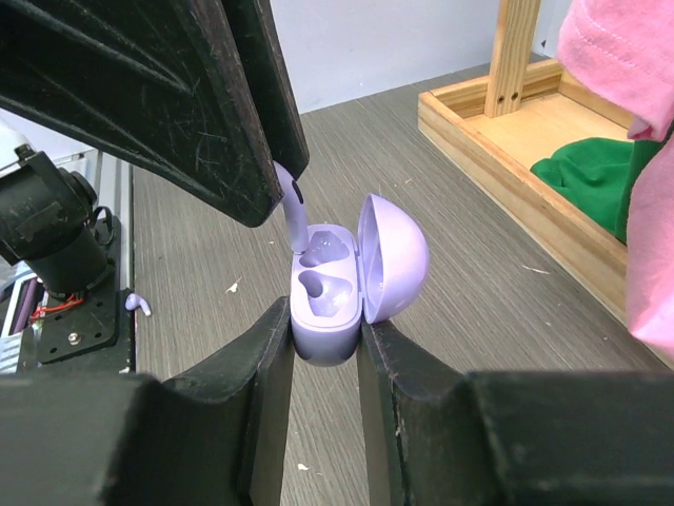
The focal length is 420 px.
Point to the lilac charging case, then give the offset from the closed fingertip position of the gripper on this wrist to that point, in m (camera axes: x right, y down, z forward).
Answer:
[321, 306], offset (-0.001, -0.004, -0.030)

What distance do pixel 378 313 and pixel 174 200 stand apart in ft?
1.591

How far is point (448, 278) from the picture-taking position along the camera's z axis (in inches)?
15.39

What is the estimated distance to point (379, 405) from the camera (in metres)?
0.070

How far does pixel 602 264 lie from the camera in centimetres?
33.7

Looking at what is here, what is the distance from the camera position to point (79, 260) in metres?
0.398

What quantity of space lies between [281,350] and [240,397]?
0.041 m

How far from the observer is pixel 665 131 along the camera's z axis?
0.612ft

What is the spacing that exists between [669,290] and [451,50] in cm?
63.1

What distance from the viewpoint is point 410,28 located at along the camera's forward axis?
27.05 inches

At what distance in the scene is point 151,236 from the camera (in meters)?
0.489

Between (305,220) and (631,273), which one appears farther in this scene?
(631,273)

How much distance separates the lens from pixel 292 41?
2.097 feet

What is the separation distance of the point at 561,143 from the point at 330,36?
1.258 ft

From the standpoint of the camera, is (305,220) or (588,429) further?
(305,220)

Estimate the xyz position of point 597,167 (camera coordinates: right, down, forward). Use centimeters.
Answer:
(29.9, -10.2, 46.0)

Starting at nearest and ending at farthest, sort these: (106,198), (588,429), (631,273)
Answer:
(588,429), (631,273), (106,198)

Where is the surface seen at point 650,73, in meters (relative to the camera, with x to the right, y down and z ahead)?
(0.128, -0.074, 0.165)
